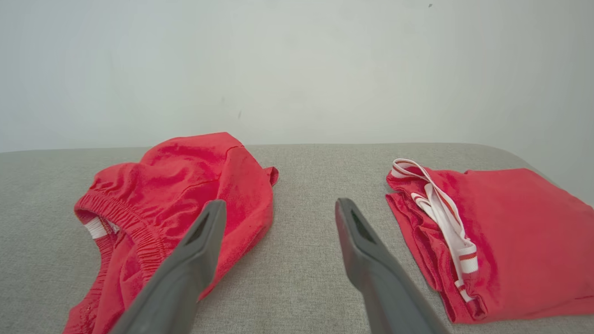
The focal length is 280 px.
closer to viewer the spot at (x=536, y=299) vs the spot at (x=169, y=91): The spot at (x=536, y=299).
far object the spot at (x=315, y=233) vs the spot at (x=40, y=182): The spot at (x=40, y=182).
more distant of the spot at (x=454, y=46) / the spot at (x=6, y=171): The spot at (x=454, y=46).
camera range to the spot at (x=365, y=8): 55 cm.
